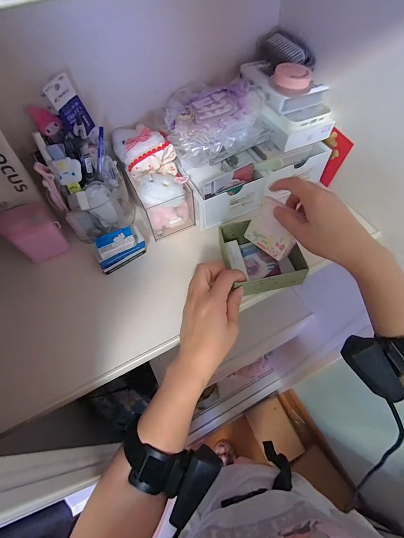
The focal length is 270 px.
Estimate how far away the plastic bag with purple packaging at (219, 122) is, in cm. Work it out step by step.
Edges: (165, 123), (262, 123)
Physical size ≈ 14.3 cm
Size in pixels = 262 - 165 = 97 px
Distance from the camera = focal length · physical size / size in pixels = 270 · 14.3 / 97 = 39.8 cm
